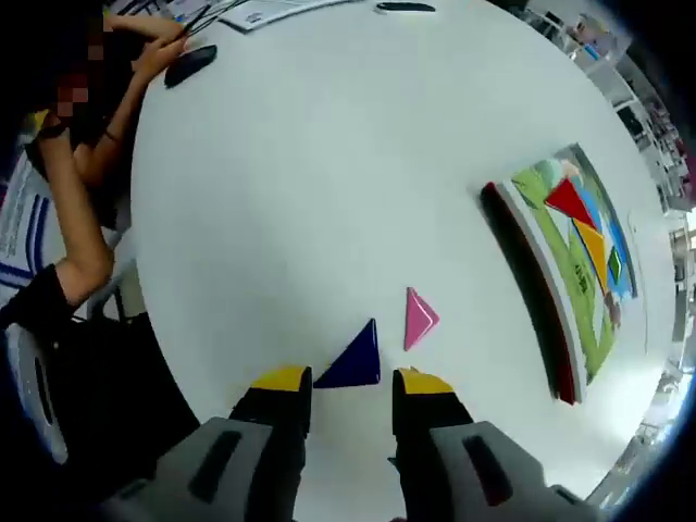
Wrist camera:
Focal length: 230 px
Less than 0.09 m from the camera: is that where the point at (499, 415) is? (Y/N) N
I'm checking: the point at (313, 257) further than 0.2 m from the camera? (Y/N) N
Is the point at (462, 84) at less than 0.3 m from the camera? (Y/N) Y
